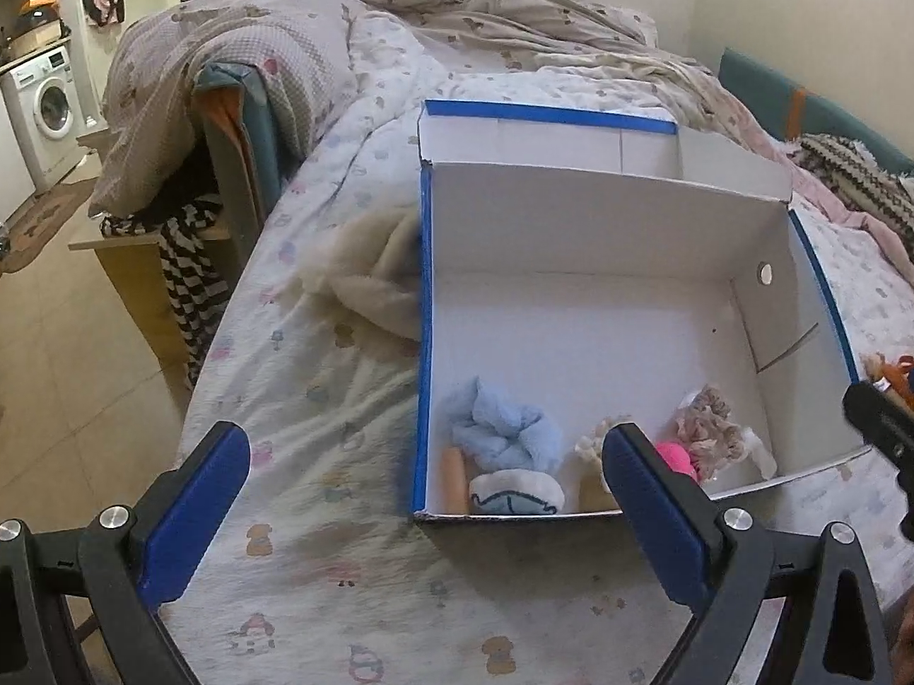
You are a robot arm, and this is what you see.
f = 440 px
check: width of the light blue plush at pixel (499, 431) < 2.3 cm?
No.
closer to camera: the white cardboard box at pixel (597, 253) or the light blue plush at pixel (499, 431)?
The light blue plush is nearer the lens.
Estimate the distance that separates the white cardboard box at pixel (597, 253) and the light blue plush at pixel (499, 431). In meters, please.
Just about 0.187 m.
